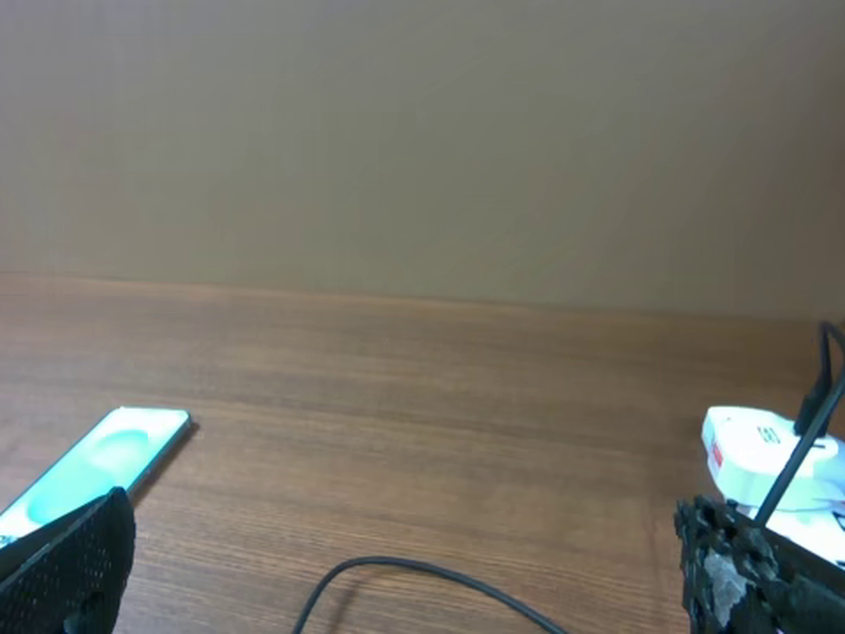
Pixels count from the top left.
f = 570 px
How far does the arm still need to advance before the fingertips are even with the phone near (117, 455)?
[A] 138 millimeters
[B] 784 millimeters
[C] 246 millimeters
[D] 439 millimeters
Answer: C
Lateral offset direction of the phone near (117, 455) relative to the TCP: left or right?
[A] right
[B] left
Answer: B
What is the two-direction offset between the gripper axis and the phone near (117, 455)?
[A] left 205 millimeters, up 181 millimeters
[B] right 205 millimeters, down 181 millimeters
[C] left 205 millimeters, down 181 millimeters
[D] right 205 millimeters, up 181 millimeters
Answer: C
